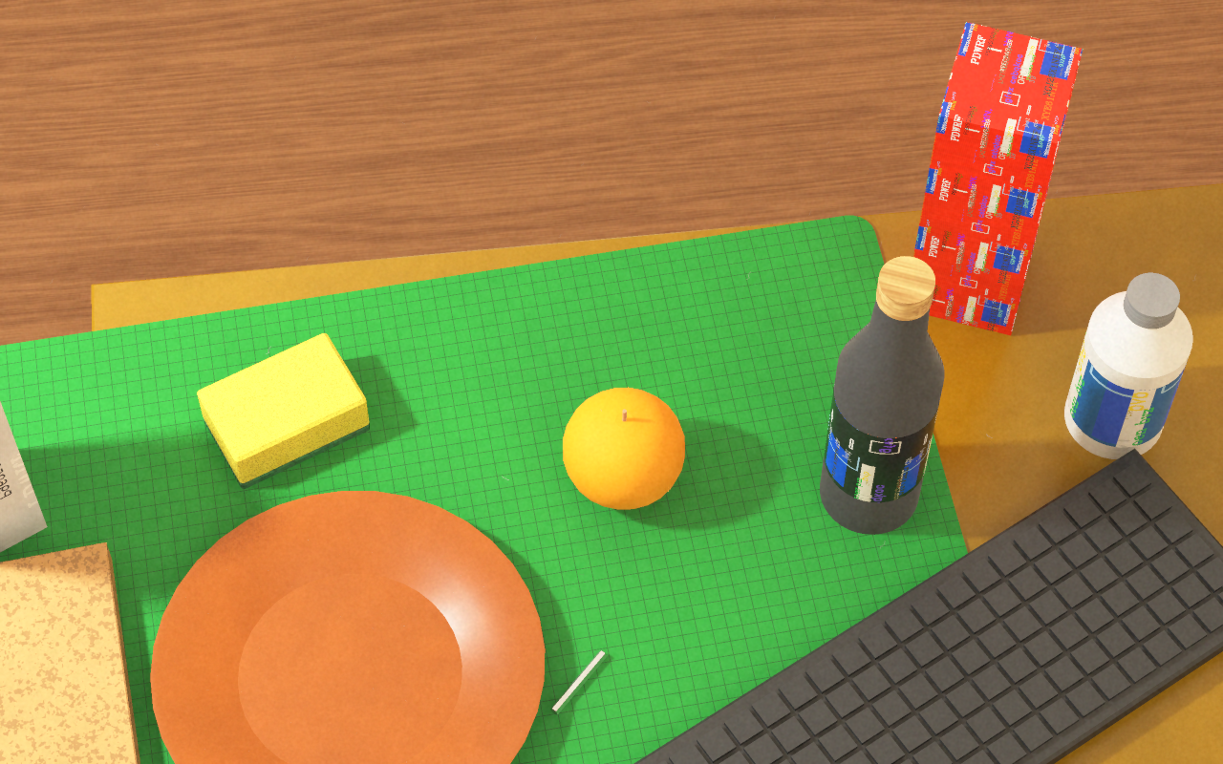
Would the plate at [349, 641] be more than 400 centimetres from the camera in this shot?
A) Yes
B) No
B)
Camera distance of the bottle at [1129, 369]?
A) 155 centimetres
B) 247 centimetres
A)
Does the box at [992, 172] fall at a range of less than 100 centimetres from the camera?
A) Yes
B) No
B)
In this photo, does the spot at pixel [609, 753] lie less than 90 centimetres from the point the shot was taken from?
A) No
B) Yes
A)
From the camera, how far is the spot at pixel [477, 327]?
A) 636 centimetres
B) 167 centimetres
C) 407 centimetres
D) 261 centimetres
B)
